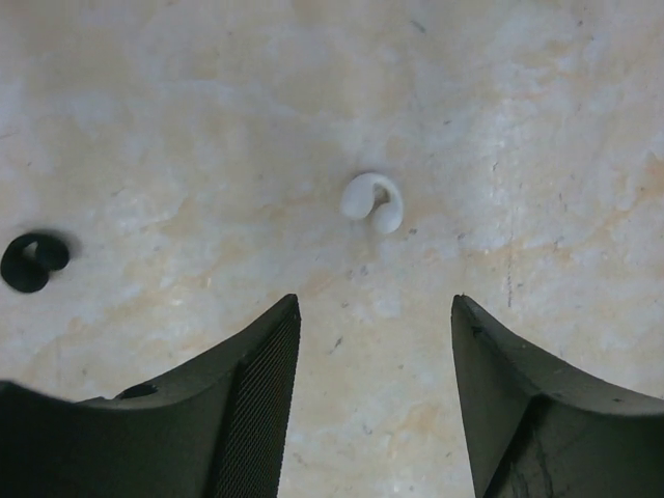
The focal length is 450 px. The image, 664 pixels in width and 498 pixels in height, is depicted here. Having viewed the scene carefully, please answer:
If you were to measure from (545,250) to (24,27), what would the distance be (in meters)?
0.234

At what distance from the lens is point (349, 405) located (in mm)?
227

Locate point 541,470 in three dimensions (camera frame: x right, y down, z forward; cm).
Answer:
(3.3, 3.5, 6.8)

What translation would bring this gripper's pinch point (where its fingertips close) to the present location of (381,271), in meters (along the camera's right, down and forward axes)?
(0.008, -0.009, 0.058)

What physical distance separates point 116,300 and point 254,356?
5.70 inches

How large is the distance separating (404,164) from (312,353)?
0.100m

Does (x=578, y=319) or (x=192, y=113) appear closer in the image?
(x=192, y=113)

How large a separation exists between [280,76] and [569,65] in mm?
120

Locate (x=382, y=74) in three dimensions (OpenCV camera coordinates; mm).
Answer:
(21, -71, 182)

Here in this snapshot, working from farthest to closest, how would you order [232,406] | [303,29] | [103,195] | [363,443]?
1. [363,443]
2. [103,195]
3. [303,29]
4. [232,406]

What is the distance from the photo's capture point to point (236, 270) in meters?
0.208

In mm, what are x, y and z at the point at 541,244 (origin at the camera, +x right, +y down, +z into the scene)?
(97, -2, 200)

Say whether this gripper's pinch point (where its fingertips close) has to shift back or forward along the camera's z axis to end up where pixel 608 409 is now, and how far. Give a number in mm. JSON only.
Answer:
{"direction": "back", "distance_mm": 94}

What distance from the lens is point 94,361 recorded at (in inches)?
8.82

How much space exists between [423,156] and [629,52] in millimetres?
96

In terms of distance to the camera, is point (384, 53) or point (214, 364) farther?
point (384, 53)

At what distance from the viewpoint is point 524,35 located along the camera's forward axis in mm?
175

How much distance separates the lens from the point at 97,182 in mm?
199

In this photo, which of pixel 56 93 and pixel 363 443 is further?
pixel 363 443

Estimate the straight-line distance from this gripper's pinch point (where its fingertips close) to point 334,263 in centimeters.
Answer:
6.0

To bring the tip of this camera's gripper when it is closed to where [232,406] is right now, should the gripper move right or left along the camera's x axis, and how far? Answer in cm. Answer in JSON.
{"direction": "left", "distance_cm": 3.2}

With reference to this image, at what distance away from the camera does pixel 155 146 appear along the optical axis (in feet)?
0.636

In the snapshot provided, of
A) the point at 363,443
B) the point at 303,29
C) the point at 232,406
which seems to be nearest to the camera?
the point at 232,406

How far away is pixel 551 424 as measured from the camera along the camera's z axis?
0.210 ft

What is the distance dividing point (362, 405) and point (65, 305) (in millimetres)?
147

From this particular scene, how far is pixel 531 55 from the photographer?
0.177 m

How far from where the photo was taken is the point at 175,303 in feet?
0.702
